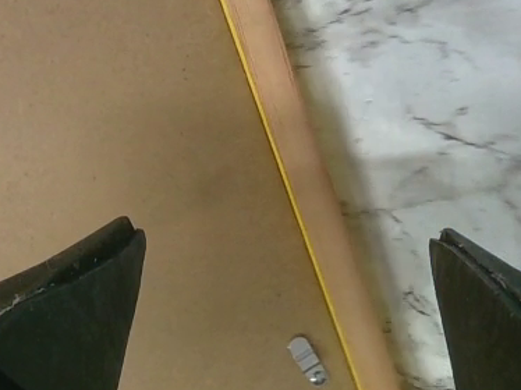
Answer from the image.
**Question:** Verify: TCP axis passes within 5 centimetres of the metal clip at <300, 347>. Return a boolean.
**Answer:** False

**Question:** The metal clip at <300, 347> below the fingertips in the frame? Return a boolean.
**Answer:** True

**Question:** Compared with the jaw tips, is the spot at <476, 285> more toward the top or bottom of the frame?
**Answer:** Bottom

